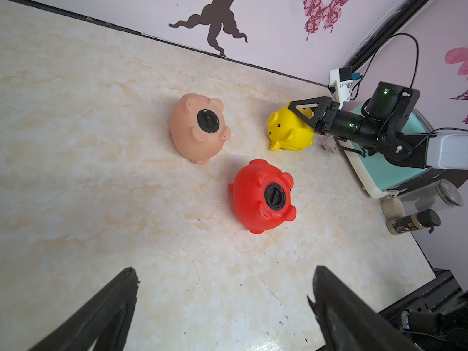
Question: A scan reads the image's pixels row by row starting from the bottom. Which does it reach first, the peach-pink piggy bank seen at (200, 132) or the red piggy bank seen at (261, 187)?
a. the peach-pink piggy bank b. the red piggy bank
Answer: b. the red piggy bank

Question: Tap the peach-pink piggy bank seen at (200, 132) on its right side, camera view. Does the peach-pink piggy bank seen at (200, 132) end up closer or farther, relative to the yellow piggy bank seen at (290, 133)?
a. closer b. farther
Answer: b. farther

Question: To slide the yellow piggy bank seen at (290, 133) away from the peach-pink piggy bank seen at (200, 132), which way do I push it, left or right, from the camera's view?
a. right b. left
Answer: a. right

